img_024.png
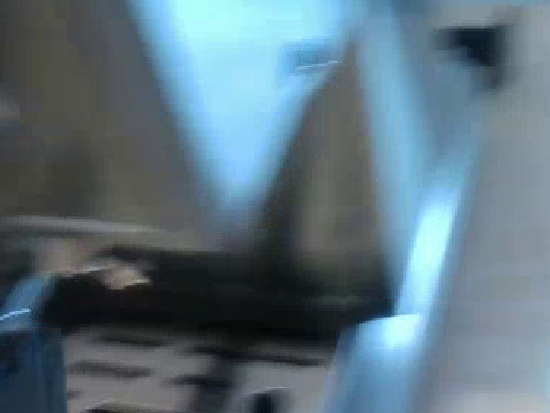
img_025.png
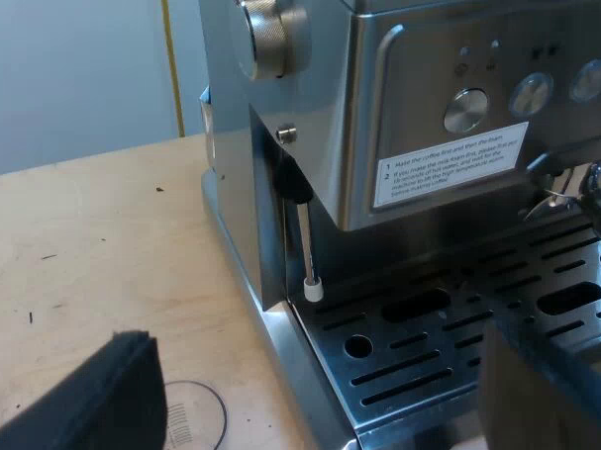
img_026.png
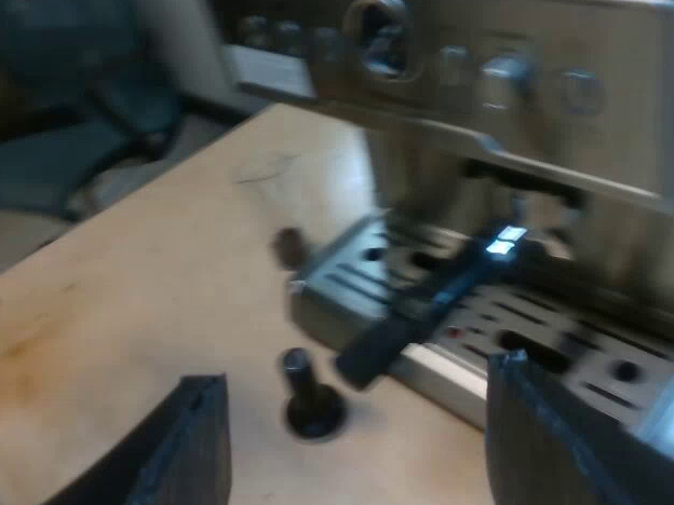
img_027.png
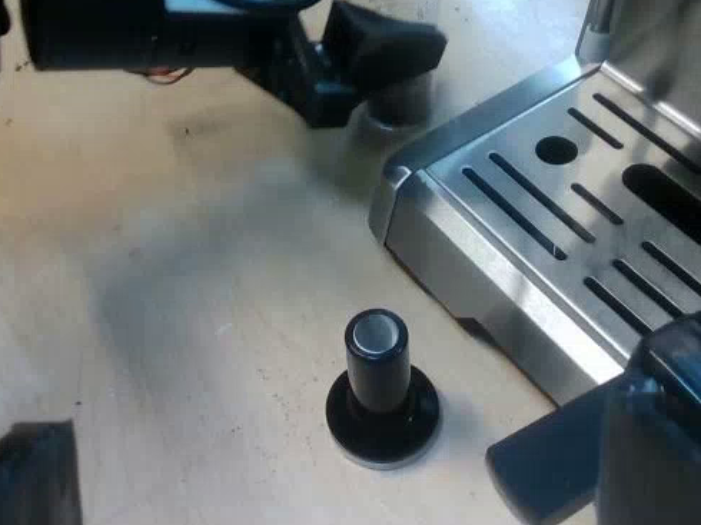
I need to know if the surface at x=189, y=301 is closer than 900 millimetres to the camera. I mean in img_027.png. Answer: Yes
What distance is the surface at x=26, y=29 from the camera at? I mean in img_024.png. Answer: The range from the camera to the surface at x=26, y=29 is 187 millimetres.
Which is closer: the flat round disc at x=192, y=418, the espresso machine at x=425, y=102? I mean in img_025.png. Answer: Between the flat round disc at x=192, y=418 and the espresso machine at x=425, y=102, the one that comes first in depth is the espresso machine.
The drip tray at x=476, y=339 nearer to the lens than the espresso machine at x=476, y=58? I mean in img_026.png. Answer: No
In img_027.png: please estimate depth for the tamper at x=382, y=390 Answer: The tamper at x=382, y=390 sits 350 millimetres from the camera.
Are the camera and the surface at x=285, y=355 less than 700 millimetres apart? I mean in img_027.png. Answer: Yes
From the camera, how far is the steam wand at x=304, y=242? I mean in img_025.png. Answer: Measured from the camera, the steam wand at x=304, y=242 is 378 millimetres away.
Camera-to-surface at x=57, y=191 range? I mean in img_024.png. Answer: The range from the camera to the surface at x=57, y=191 is 228 millimetres.
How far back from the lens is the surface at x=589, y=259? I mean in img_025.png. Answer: Seen from the camera, the surface at x=589, y=259 lies at a depth of 469 millimetres.
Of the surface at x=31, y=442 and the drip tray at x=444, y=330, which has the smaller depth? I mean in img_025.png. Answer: Checking the surface at x=31, y=442 against the drip tray at x=444, y=330, the one with less depth is the surface at x=31, y=442.
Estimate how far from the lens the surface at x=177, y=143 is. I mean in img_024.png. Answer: The distance between the lens and the surface at x=177, y=143 is 203 millimetres.
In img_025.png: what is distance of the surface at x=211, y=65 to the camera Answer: Measured from the camera, the surface at x=211, y=65 is 414 millimetres away.
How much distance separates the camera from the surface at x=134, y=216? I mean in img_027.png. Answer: The range from the camera to the surface at x=134, y=216 is 477 millimetres.
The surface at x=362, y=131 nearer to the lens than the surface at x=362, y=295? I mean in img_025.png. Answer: Yes
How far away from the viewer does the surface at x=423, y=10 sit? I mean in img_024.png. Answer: The surface at x=423, y=10 lies at roughly 364 millimetres from the camera.
